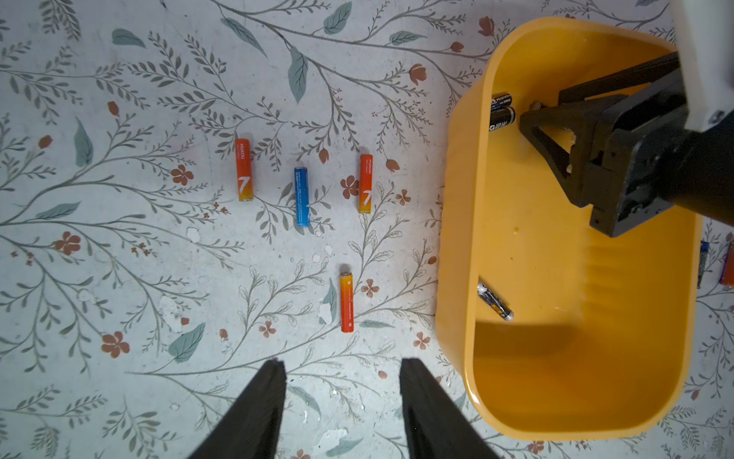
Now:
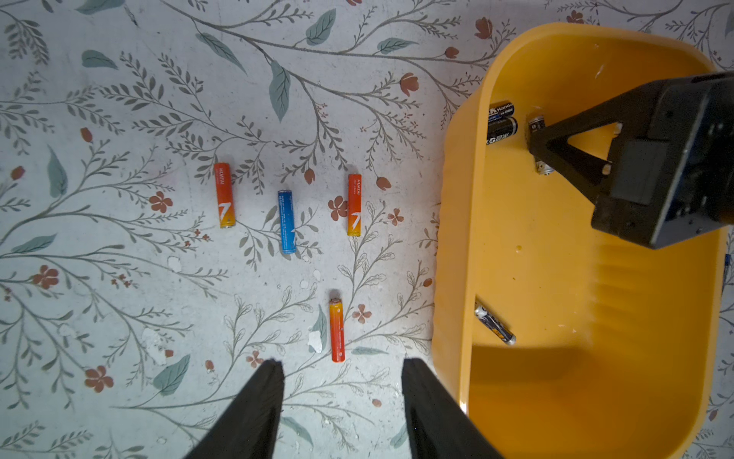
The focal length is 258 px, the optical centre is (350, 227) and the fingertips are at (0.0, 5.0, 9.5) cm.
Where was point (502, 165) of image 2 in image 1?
[500, 150]
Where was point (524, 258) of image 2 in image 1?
[521, 239]
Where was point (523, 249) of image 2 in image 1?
[520, 231]
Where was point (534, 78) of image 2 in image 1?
[532, 70]
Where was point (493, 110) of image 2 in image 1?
[493, 100]
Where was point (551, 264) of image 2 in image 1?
[546, 246]
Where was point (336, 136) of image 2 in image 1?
[350, 119]
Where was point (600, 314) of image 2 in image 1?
[591, 294]
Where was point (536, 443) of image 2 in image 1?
[536, 408]
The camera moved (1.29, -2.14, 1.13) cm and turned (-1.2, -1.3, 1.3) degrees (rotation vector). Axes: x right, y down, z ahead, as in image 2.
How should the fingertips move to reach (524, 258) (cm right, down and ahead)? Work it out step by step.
In image 1: (521, 239)
Lens distortion: small
Without the rotation = (521, 239) rotated by (1.2, 1.3, -1.3) degrees = (530, 230)
Disparity in y = 230 - 258 = -28 px
Pixels from centre = 230 - 227 = 3 px
Depth = (focal length · move down - pixels from centre · move ahead) / disparity = (258 · (-2.14) - 3 · 1.13) / (-28) = (-552.12 - 3.39) / (-28) = -555.51 / (-28) = 19.8 cm
Right of the camera = (x - centre x) · depth / focal length = (524 - 350) · 19.8 / 258 = 13.4 cm
Down from the camera = (y - centre y) · depth / focal length = (258 - 227) · 19.8 / 258 = 2.4 cm
From the fingertips = (right, down, depth) - fingertips = (13.4, 2.4, 19.8) - (0.0, 5.0, 9.5) = (13.4, -2.6, 10.3) cm
Between the fingers? no
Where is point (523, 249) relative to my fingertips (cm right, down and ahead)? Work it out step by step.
In image 1: (520, 231)
Lens distortion: small
Without the rotation = (520, 231) rotated by (1.2, 1.3, -1.3) degrees = (529, 222)
Disparity in y = 222 - 249 = -27 px
Pixels from centre = 222 - 227 = -5 px
Depth = (focal length · move down - pixels from centre · move ahead) / disparity = (258 · (-2.14) - (-5) · 1.13) / (-27) = (-552.12 - (-5.65)) / (-27) = -546.47 / (-27) = 20.2 cm
Right of the camera ≈ 13.7 cm
Down from the camera ≈ 1.7 cm
From the fingertips = (right, down, depth) - fingertips = (13.7, 1.7, 20.2) - (0.0, 5.0, 9.5) = (13.7, -3.3, 10.7) cm
Between the fingers? no
